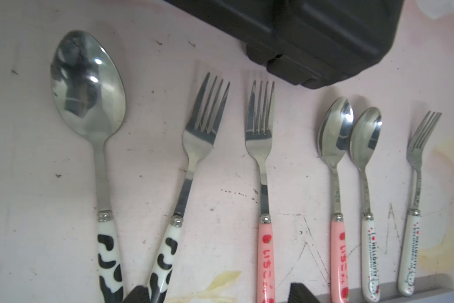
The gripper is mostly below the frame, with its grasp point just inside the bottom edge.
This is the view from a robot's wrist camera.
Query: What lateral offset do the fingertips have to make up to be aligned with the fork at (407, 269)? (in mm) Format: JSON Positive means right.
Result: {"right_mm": 199}
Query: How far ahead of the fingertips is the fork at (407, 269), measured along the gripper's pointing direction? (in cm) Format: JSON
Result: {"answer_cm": 9.2}
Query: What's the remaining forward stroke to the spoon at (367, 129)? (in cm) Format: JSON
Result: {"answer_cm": 11.8}
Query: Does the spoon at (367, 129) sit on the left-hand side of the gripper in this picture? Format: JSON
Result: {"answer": false}
